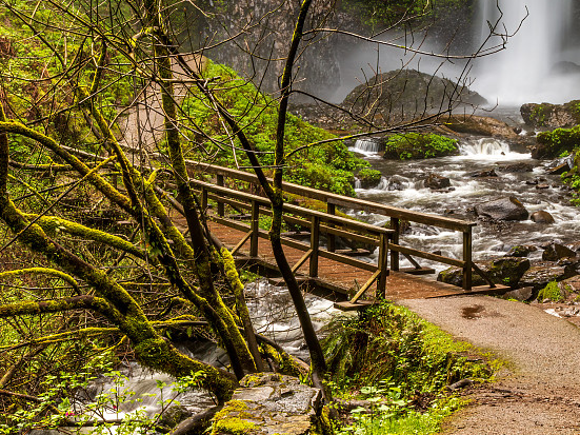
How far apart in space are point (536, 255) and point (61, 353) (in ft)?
31.6

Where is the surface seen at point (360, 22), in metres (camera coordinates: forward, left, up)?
(32.06, -3.58, 9.87)

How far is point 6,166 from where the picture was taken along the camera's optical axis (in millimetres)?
4313

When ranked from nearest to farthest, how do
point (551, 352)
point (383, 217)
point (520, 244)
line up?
point (551, 352) < point (520, 244) < point (383, 217)

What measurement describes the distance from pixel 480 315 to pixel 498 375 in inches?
64.1

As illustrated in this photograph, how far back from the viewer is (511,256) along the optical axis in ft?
41.9

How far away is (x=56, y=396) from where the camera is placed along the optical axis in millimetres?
6266

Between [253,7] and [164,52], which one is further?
[253,7]

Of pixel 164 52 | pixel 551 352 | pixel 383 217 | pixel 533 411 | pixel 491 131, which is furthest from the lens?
pixel 491 131

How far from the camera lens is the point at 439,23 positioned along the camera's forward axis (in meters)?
34.0

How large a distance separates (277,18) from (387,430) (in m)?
24.6

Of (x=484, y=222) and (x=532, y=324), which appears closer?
(x=532, y=324)

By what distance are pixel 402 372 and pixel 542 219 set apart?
938 cm

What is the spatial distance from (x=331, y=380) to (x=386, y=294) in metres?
1.88

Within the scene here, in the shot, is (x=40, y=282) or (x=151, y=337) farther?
(x=40, y=282)

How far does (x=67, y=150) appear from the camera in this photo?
527cm

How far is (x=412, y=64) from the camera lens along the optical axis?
32.7 meters

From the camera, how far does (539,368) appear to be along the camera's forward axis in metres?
6.34

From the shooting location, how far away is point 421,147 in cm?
2145

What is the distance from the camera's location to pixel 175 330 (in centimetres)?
770

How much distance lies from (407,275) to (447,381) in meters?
3.07

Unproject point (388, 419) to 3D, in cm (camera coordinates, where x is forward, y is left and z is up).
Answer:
(568, -87, -178)

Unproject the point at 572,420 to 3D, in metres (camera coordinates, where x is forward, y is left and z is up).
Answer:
(5.04, -2.22, -1.60)
